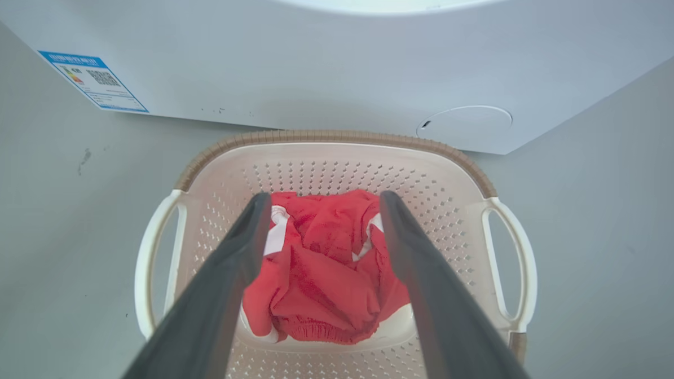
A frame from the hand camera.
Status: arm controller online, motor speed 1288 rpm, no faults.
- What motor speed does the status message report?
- 1288 rpm
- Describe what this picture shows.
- Two dark gripper fingers reach over a pale plastic basket holding a crumpled red and white garment, in front of a white appliance on a grey floor.
- The brown-rimmed basket at x=333, y=137 is less than 500 mm from camera, true?
- Yes.
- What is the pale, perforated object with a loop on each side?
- It is a plastic laundry basket with handles.
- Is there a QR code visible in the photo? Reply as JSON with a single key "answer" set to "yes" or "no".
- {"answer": "yes"}
